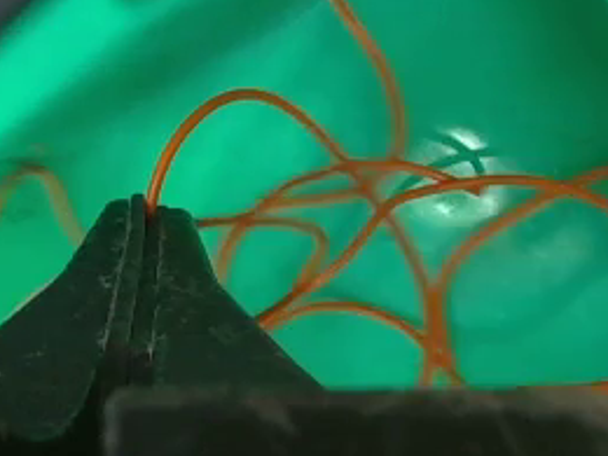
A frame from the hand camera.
the point at <97, 342>-the point at <265, 178> closer to camera = The point at <97, 342>
the point at <176, 354> distance from viewpoint = 8.6 centimeters
point-to-point distance the point at <380, 272>–the point at <344, 40> = 4.9 centimeters
the point at <380, 272> observed depth = 19.2 centimeters
range to the point at <344, 40> = 17.3 centimeters
the point at <176, 354> / the point at <576, 202> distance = 10.2 centimeters
the point at <422, 73> camera depth = 17.0 centimeters
